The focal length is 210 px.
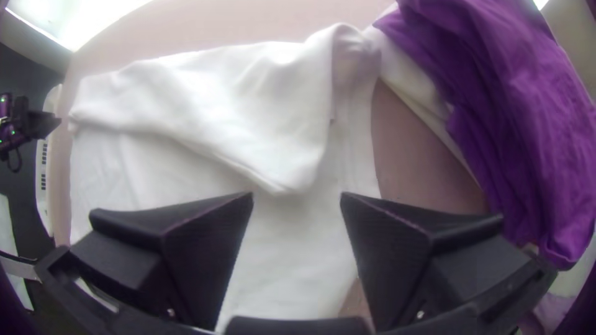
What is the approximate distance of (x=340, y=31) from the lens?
150 mm

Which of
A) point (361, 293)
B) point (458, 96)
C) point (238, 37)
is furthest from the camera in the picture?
point (238, 37)

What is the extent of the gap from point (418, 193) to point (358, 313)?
0.453 feet

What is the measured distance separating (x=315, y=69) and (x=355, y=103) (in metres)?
0.07

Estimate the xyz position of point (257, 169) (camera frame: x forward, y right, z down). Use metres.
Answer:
(0.151, -0.029, 0.020)

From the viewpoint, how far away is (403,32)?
0.14 meters

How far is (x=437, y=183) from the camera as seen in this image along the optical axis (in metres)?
0.17

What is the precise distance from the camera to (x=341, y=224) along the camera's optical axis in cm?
18.0

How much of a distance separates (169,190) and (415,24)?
290 mm

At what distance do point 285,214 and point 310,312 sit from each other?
4.42 inches

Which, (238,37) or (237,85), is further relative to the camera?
(238,37)

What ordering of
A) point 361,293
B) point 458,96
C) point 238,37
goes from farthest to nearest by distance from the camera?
point 238,37 → point 361,293 → point 458,96

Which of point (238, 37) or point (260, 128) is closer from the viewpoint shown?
point (260, 128)

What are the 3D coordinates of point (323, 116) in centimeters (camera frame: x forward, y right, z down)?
(14.8, 1.8, -1.8)

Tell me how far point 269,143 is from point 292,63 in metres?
0.06

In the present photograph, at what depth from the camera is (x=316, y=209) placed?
18.6cm

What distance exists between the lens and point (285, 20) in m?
0.23

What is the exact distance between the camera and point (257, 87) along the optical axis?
0.542 feet

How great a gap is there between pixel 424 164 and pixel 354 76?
10.7 centimetres

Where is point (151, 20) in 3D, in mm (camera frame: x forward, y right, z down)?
(278, -276, -229)

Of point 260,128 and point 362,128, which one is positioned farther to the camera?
point 362,128

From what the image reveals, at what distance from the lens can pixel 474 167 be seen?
13.0 cm

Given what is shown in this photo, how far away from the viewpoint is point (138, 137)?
231 mm
